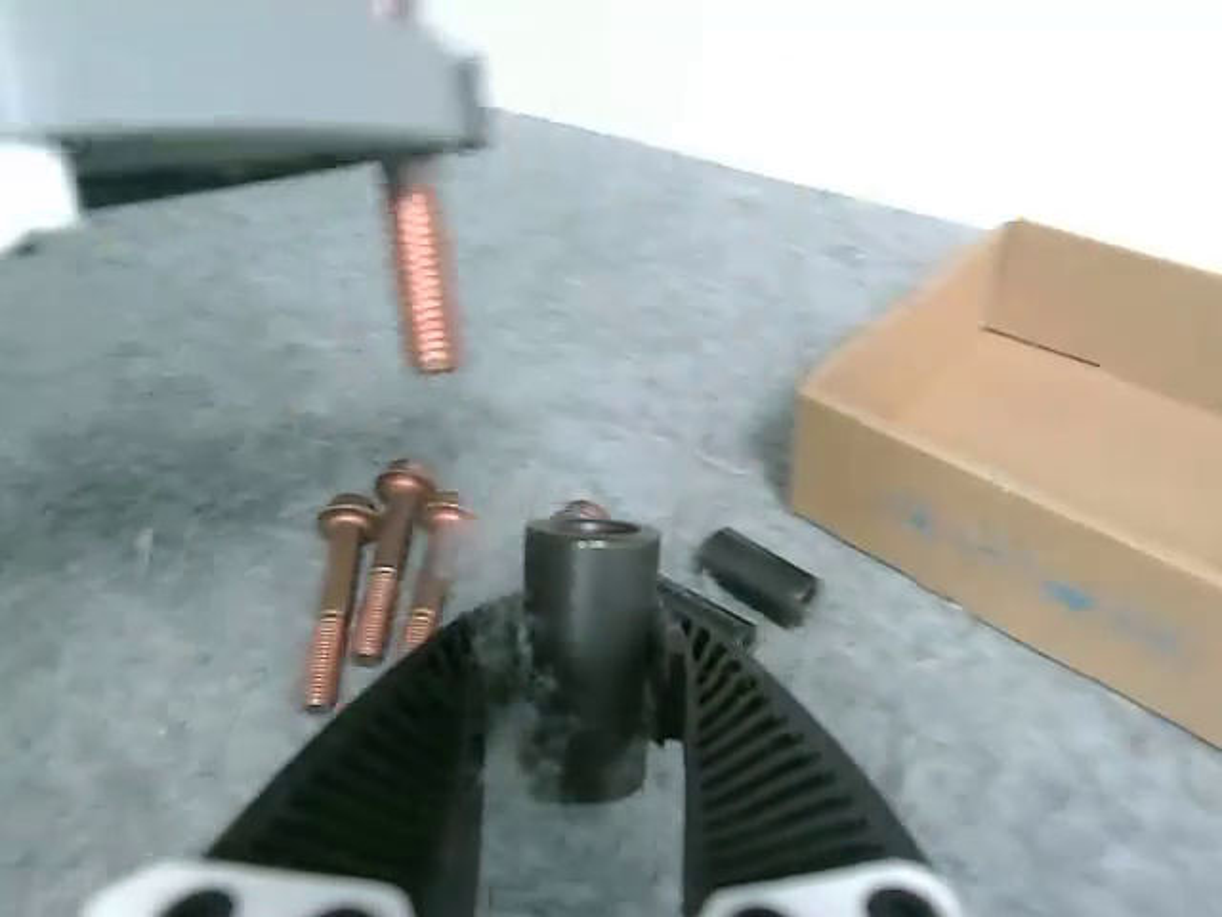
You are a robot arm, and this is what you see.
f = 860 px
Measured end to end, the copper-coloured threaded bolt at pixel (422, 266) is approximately 30 millimeters.
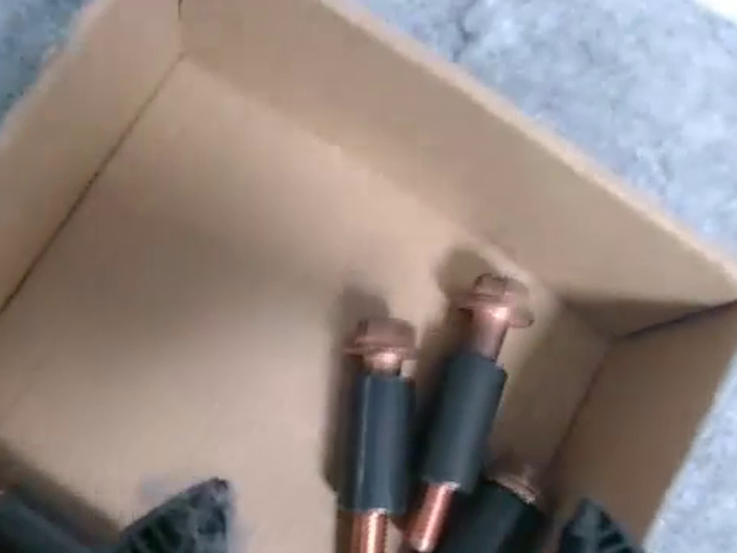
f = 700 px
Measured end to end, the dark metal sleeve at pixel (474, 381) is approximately 35 millimeters.
